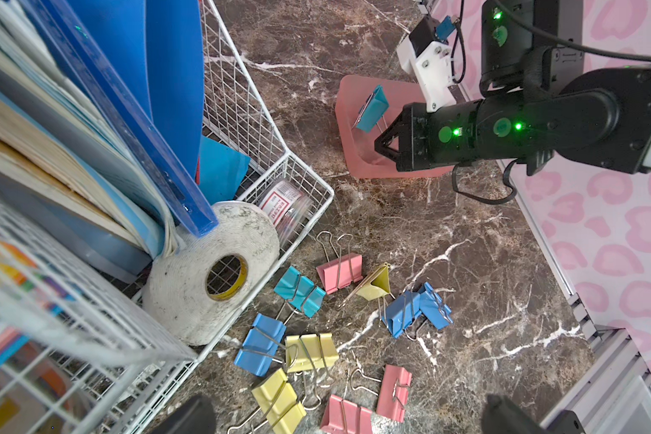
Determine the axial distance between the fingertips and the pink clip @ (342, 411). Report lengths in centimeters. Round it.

13 centimeters

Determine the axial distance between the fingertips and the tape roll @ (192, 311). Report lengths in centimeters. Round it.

12 centimeters

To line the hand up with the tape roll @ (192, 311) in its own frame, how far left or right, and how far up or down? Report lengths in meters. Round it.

0.12 meters to the left; 0.05 meters down

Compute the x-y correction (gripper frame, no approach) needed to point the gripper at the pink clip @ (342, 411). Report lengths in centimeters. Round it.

1 centimeter to the left; 19 centimeters down

